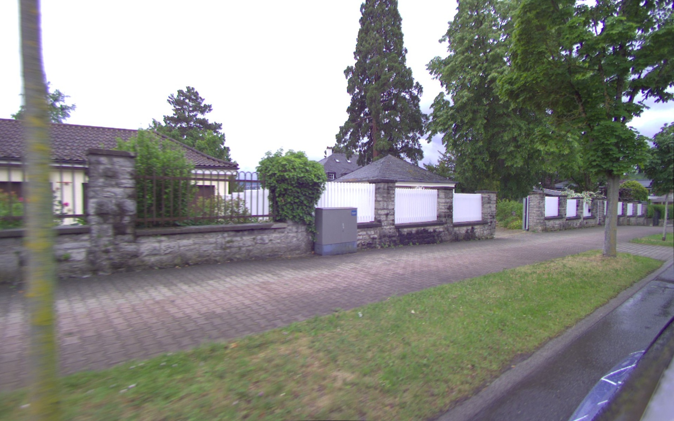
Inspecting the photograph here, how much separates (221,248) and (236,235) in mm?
382

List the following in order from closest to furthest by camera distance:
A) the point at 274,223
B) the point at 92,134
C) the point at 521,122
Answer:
the point at 274,223 < the point at 92,134 < the point at 521,122

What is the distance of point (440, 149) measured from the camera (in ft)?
145

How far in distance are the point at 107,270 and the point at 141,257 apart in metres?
0.52

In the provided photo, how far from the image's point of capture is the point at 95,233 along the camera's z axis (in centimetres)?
562

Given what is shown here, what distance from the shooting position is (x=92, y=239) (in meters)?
5.57

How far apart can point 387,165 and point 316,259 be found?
621 inches

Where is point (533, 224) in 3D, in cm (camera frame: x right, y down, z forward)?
(1047, 90, 1816)

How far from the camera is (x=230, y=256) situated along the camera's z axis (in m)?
7.03

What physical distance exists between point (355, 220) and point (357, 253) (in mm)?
797

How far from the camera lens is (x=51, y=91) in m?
1.73

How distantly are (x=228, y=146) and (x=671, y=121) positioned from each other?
49.6 metres

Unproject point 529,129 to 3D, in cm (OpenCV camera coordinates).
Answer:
(1510, -564, 2673)

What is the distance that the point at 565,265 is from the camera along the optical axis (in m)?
7.90

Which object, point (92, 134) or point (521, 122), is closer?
point (92, 134)

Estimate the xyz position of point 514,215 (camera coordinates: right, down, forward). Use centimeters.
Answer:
(1222, 58, 2345)

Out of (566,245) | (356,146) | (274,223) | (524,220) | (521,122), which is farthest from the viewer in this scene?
(356,146)

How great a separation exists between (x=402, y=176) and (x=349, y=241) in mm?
13494

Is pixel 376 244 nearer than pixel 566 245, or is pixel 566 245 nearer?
pixel 376 244

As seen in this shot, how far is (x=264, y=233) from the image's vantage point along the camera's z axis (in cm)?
751

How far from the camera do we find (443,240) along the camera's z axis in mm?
11992

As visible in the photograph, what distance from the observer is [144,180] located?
266 inches

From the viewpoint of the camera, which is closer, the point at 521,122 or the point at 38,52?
the point at 38,52
